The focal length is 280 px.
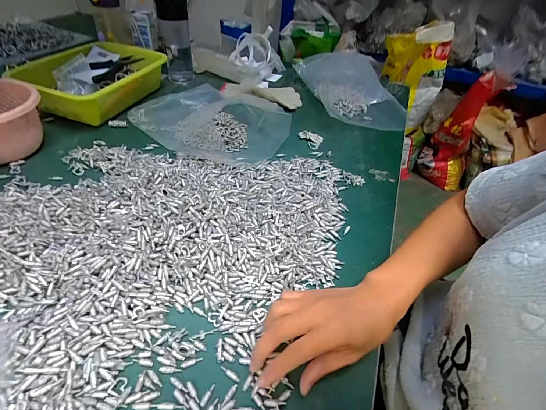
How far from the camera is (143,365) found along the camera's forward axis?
264 millimetres

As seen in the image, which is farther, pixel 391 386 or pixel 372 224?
pixel 372 224

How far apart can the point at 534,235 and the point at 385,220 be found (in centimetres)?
21.7

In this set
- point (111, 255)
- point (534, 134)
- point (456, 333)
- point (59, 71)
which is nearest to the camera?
point (456, 333)

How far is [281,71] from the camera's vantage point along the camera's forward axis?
0.854 m

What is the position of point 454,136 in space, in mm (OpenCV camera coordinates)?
(988, -371, 1546)

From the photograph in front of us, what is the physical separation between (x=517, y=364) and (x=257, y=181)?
0.359 metres

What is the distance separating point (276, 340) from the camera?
0.792 ft

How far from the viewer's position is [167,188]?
40.5 centimetres

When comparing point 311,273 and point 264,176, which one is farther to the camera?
point 264,176

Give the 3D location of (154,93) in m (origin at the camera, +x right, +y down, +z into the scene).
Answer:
(-0.303, -0.285, 0.726)

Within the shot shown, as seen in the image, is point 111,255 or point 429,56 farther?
point 429,56

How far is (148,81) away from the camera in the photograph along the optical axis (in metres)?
0.685

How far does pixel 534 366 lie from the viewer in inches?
6.83

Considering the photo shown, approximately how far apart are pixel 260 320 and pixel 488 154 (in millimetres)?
1856

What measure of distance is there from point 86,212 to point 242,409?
0.976 ft

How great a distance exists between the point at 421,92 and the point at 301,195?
141.7 centimetres

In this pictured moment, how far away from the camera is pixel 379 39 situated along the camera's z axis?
1.710 metres

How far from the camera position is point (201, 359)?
27.1cm

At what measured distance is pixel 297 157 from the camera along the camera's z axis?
0.519 m

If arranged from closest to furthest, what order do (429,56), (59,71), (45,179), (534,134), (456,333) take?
(456,333), (45,179), (59,71), (429,56), (534,134)

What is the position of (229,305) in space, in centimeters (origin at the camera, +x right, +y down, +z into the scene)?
(-4.7, 10.9, 30.9)

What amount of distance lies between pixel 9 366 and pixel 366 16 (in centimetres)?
205.6
